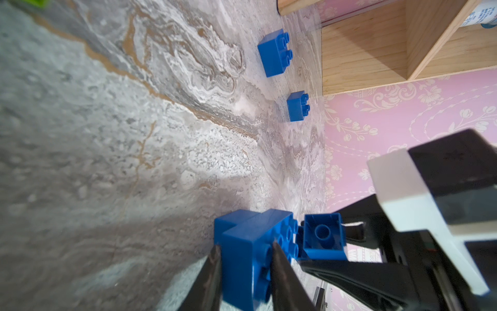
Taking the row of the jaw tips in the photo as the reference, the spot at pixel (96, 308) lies below it.
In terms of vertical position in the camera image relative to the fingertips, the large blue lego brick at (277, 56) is further up.
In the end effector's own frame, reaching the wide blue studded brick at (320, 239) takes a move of 62 mm to the right, 39 mm down and 38 mm forward.
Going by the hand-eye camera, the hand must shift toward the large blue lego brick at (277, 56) up.
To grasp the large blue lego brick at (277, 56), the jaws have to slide right.
